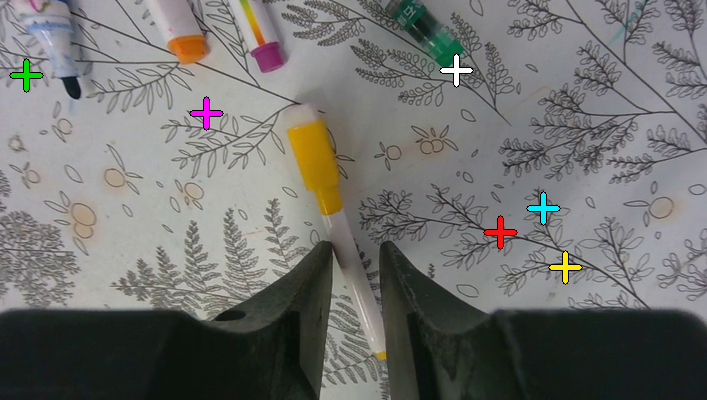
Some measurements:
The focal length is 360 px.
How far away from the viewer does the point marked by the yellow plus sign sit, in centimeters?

15.1

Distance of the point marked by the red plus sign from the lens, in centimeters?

14.8

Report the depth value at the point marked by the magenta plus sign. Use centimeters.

13.9

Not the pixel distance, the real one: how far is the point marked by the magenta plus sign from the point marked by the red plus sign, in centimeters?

12.7

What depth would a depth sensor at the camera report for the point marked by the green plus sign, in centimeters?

13.8

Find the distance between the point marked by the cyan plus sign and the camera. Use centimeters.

14.4

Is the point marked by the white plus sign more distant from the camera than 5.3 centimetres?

Yes.

